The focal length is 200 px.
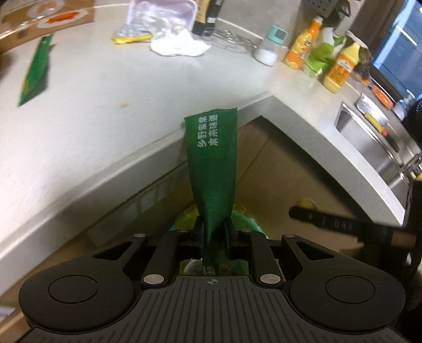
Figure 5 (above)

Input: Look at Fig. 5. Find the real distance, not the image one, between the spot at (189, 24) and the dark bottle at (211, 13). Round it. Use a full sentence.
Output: distance from the spot at (189, 24) to the dark bottle at (211, 13) is roughly 9 cm
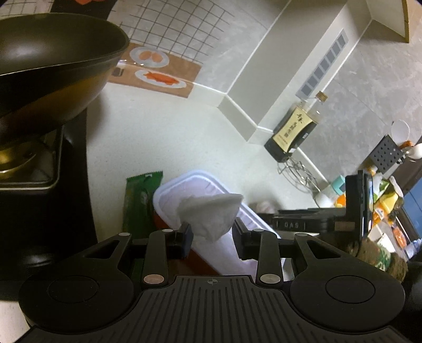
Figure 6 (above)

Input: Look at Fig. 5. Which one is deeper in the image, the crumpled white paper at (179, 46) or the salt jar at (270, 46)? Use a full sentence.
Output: Checking the salt jar at (270, 46) against the crumpled white paper at (179, 46), the farther from the camera turns out to be the salt jar.
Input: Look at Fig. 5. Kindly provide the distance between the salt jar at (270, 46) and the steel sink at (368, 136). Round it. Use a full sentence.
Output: As the crow flies, the salt jar at (270, 46) to the steel sink at (368, 136) is 56 cm.
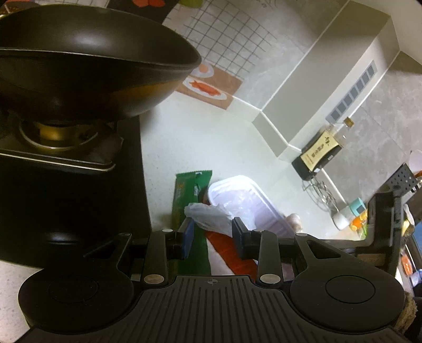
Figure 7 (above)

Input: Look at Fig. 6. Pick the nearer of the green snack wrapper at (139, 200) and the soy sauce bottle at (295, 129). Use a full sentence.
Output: In the comparison between the green snack wrapper at (139, 200) and the soy sauce bottle at (295, 129), the closer to the camera is the green snack wrapper.
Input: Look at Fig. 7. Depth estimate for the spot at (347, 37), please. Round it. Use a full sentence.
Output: The range from the camera to the spot at (347, 37) is 42 cm.
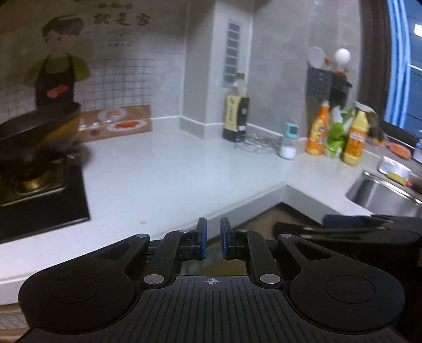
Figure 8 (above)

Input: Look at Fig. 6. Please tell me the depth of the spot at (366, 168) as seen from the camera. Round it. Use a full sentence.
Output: Looking through the camera, the spot at (366, 168) is about 57 cm away.
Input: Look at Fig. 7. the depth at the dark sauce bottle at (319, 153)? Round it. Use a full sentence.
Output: The distance from the camera to the dark sauce bottle at (319, 153) is 58 cm.
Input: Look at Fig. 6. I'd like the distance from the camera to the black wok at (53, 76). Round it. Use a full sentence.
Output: The range from the camera to the black wok at (53, 76) is 9 cm.
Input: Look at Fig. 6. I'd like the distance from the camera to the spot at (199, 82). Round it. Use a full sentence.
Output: The distance between the lens and the spot at (199, 82) is 59 cm.
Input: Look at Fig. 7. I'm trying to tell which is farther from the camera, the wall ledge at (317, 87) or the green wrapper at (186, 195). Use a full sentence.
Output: Depth comparison of the wall ledge at (317, 87) and the green wrapper at (186, 195): the farther is the wall ledge.
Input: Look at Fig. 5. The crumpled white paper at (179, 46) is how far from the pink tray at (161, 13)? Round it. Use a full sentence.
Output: A straight line from the pink tray at (161, 13) to the crumpled white paper at (179, 46) would be 18 cm long.
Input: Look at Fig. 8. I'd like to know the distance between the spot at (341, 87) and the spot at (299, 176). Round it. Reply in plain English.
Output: Straight-line distance, the spot at (341, 87) to the spot at (299, 176): 48 cm.
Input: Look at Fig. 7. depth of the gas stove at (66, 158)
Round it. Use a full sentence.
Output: By my estimate, the gas stove at (66, 158) is 19 cm from the camera.
